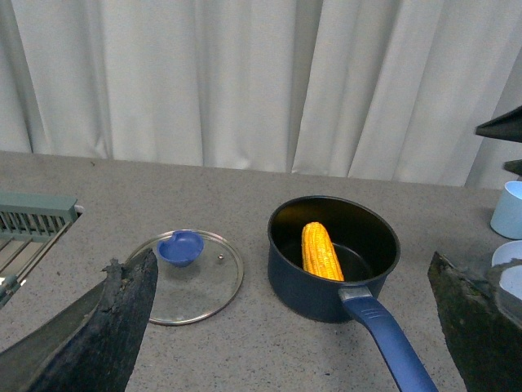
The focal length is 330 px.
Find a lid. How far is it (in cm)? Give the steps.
Location: (192, 291)
Edges: (175, 231), (204, 318)
Size in pixels = √((204 - 175)² + (318 - 231)²) = 92 px
Physical size ≈ 12.4 cm
Distance from the camera = focal length × physical size / size in pixels = 330 × 12.4 / 92 = 44.5 cm
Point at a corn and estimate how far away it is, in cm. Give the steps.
Location: (320, 257)
Edges: (302, 259), (333, 249)
Size in pixels = √((333 - 302)² + (259 - 249)²) = 33 px
Physical size ≈ 4.4 cm
Distance from the camera = focal length × physical size / size in pixels = 330 × 4.4 / 33 = 44.0 cm
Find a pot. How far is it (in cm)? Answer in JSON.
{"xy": [364, 241], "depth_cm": 48.0}
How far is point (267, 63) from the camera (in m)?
0.587
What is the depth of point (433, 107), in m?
0.632
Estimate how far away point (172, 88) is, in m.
0.631
